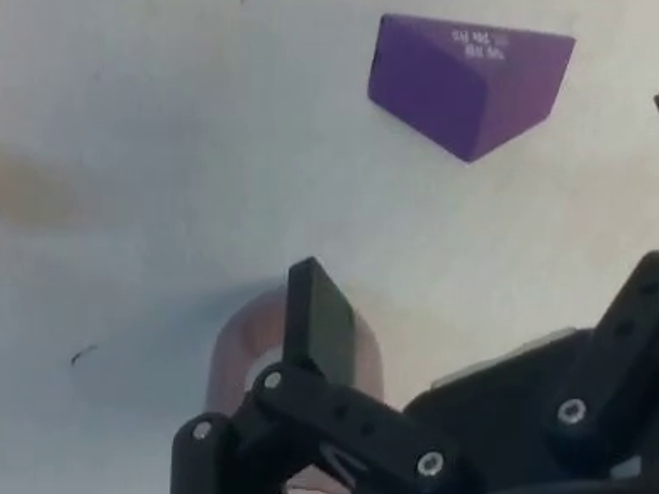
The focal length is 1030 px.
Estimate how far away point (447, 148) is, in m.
0.305
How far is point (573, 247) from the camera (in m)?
0.368
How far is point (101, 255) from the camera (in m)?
0.370
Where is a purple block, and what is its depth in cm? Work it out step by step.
Pixel: (471, 85)
Opposite edges: (371, 80), (553, 102)
Apparent size = √((553 - 371)² + (102 - 80)²) = 183 px
Physical size ≈ 5.6 cm
Depth = focal length × physical size / apparent size = 1030 × 5.6 / 183 = 31.5 cm
